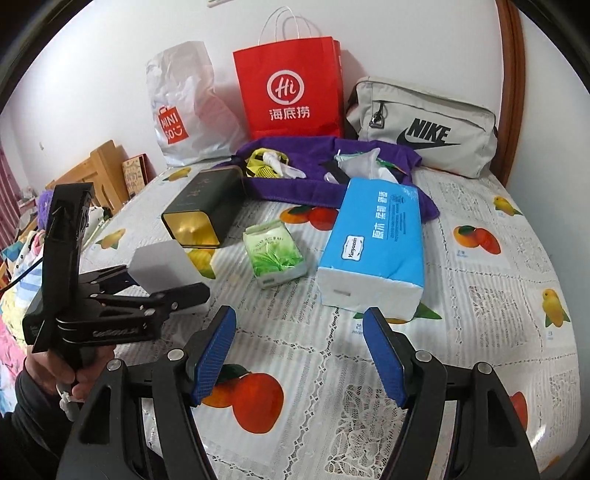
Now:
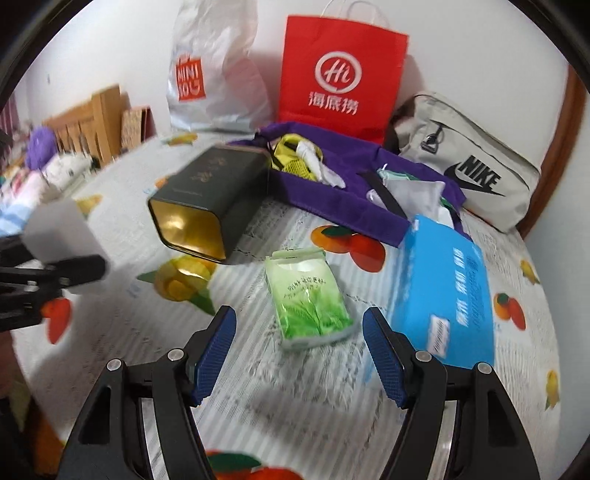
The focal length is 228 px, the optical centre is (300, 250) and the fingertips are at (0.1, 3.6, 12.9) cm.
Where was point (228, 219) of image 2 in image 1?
[215, 215]
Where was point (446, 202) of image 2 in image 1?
[386, 163]
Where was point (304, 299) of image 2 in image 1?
[266, 250]
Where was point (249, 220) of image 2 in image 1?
[235, 216]
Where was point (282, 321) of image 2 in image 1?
[253, 267]
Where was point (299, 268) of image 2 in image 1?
[265, 234]
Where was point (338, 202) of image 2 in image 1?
[295, 188]
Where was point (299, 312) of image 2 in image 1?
[264, 258]
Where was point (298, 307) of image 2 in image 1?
[262, 255]
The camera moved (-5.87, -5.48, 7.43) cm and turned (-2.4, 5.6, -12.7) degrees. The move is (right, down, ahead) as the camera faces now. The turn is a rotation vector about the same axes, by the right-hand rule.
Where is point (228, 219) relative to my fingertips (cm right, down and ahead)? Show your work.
In image 1: (215, 215)
Lens distortion: too large to triangulate
Estimated depth ≈ 17.7 cm
Right of the camera ≈ -5.8 cm
Down from the camera ≈ -2.6 cm
From the fingertips = (right, down, depth) - fingertips = (-5.8, -2.6, 17.7) - (0.1, 3.6, 12.9) = (-5.9, -6.2, 4.8) cm
Would the fingertips close on that exact spot? no
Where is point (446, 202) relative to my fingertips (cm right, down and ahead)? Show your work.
In image 1: (386, 163)
Lens distortion: too large to triangulate
Estimated depth ≈ 23.7 cm
Right of the camera ≈ 18.3 cm
Down from the camera ≈ -6.1 cm
From the fingertips = (right, down, depth) - fingertips = (18.3, -6.1, 23.7) - (0.1, 3.6, 12.9) = (18.2, -9.7, 10.8) cm
Would the fingertips close on that exact spot? no
